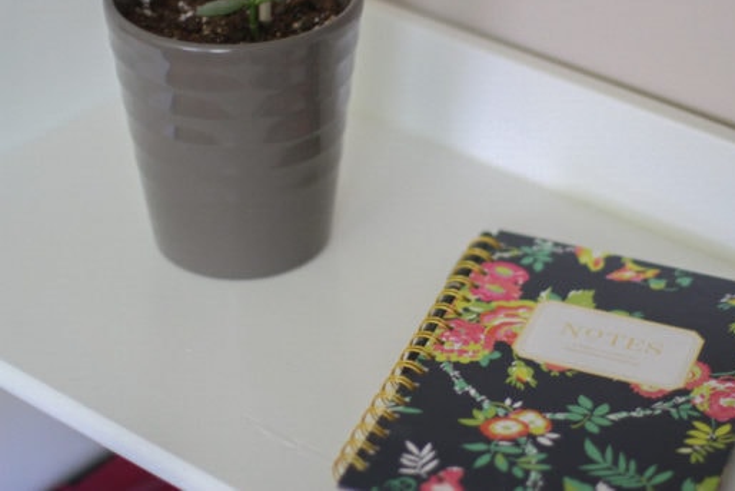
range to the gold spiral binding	86 centimeters
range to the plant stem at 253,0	87 centimeters
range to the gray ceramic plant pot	85 centimeters
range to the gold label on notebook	87 centimeters
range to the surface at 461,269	92 centimeters
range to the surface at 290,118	87 centimeters
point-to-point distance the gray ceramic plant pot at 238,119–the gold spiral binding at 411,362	15 centimeters
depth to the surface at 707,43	94 centimeters
